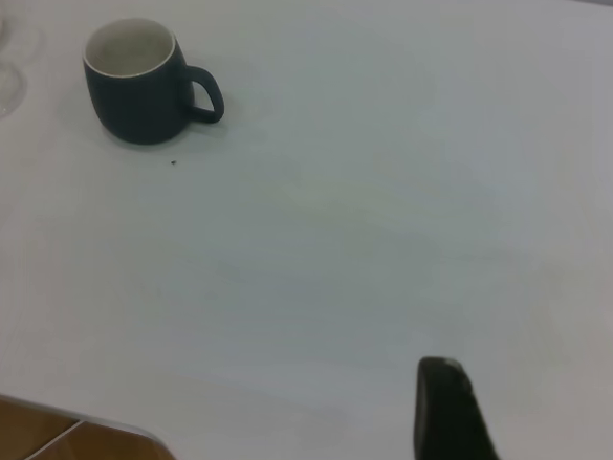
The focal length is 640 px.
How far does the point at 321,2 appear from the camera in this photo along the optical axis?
2.281ft

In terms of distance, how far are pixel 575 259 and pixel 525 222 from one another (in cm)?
4.9

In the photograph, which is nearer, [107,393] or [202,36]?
[107,393]

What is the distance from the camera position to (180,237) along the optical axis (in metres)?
0.544

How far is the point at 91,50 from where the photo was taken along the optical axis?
0.550 meters

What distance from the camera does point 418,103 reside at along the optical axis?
2.022ft

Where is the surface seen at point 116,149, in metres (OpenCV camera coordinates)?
(-0.178, -0.076, 0.597)

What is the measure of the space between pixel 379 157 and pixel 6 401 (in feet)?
1.195

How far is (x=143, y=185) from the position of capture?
575 mm

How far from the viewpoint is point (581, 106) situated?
0.607 metres

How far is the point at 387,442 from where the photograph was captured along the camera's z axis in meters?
0.450

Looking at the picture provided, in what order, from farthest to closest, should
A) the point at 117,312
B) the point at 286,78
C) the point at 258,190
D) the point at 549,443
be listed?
the point at 286,78 → the point at 258,190 → the point at 117,312 → the point at 549,443

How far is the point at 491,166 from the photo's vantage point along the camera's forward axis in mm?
574

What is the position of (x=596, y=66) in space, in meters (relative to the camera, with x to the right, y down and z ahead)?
(0.285, -0.161, 0.634)

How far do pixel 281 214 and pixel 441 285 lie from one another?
0.487ft

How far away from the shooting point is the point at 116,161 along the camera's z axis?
0.590 metres

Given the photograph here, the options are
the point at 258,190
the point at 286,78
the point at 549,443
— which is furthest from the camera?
the point at 286,78

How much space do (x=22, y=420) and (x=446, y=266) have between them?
345mm

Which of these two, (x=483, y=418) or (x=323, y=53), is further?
(x=323, y=53)

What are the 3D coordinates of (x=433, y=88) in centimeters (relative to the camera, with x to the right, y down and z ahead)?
(12.4, -13.8, 62.5)

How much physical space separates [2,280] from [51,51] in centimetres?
26.7

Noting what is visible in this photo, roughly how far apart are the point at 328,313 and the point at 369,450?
4.20 inches

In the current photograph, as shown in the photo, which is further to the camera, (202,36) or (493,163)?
(202,36)
